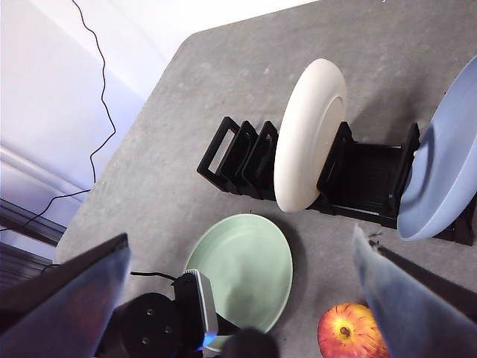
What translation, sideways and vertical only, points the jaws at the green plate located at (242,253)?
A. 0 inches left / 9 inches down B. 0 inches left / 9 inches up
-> A. 0 inches left / 9 inches down
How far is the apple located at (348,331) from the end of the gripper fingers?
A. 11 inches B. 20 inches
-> A. 11 inches
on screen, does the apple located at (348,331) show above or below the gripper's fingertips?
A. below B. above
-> A. below
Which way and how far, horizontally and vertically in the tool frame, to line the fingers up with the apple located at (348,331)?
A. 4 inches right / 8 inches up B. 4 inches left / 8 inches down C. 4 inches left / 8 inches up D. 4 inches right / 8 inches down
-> D. 4 inches right / 8 inches down
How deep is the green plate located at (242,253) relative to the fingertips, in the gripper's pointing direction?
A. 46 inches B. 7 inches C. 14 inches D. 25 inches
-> C. 14 inches
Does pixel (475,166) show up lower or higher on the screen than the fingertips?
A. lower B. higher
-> B. higher
